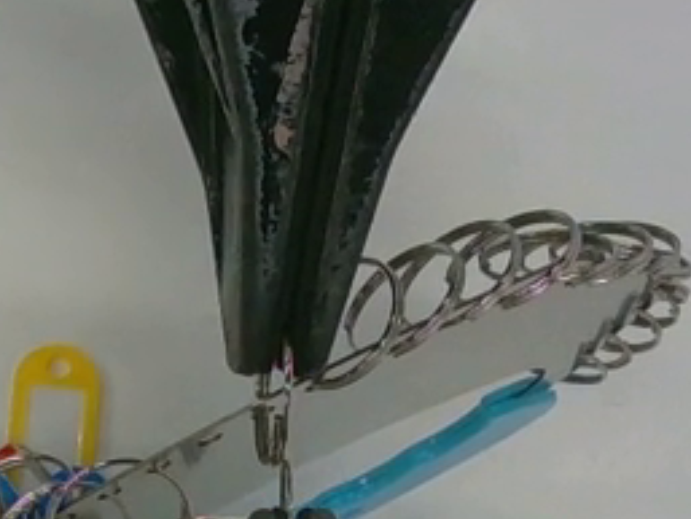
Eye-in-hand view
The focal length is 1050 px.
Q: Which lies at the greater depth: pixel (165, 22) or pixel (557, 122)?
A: pixel (557, 122)
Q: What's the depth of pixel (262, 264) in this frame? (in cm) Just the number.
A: 13.7
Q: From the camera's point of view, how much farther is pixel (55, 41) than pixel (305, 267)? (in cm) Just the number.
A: 16.6
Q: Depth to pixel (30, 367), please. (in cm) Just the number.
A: 26.8
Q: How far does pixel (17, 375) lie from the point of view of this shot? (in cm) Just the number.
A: 26.6
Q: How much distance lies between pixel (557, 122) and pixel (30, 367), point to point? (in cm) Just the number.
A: 20.4
